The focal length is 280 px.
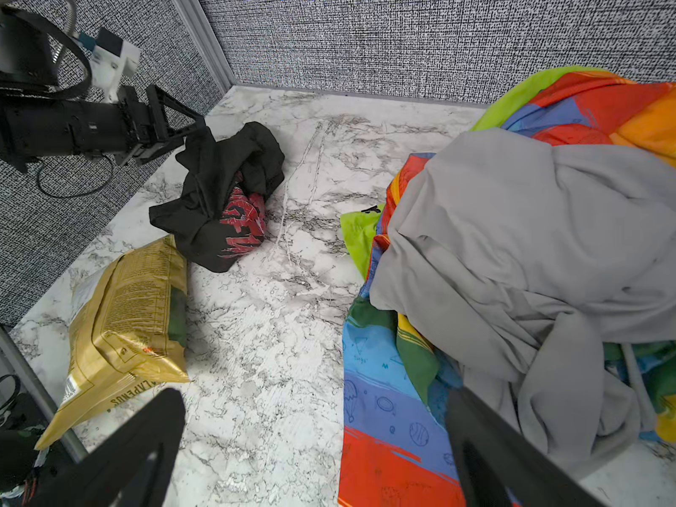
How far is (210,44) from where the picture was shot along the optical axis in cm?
69.5

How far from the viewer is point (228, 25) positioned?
66.0cm

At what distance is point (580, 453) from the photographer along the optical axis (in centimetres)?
23.2

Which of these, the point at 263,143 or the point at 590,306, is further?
the point at 263,143

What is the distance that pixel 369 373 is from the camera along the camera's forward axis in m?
0.307

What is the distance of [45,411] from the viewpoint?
386mm

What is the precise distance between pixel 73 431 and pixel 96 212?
0.439 meters

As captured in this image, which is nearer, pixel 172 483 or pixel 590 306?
pixel 590 306

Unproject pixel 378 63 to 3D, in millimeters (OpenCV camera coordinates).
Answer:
(79, -359, 565)

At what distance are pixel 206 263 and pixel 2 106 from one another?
263mm

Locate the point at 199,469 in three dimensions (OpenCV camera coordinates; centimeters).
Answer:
(-15.9, 23.0, 31.9)

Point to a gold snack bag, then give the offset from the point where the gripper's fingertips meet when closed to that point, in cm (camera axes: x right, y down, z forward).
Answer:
(128,316), offset (-25.1, 2.5, 23.7)

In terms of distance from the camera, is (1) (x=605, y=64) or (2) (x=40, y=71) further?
(1) (x=605, y=64)

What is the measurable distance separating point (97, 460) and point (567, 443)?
0.299 meters

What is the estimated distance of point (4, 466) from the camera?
0.312m

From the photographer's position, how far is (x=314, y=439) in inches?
12.32

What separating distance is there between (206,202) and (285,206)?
13.0 cm

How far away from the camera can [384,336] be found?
0.312 meters
